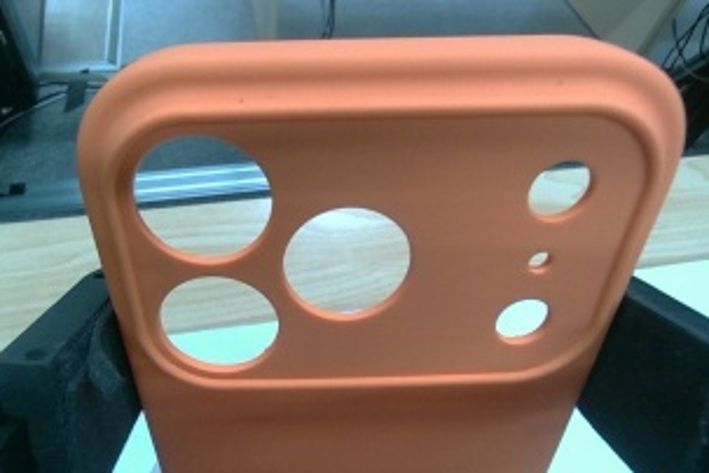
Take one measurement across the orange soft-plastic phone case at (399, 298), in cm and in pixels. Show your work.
Actual size ~ 7.6 cm
Opposite edges: (111, 298), (621, 298)
Size in the image = 621 - 111 = 510 px
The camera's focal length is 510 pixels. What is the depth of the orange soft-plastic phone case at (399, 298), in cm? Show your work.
Depth = focal length * actual size / size in the image = 510 * 7.6 / 510 = 7.6 cm
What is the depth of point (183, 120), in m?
0.061
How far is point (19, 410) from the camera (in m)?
0.067
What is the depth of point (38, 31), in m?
1.403
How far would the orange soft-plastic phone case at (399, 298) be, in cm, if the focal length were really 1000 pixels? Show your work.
Depth = focal length * actual size / size in the image = 1000 * 7.6 / 510 = 14.9 cm
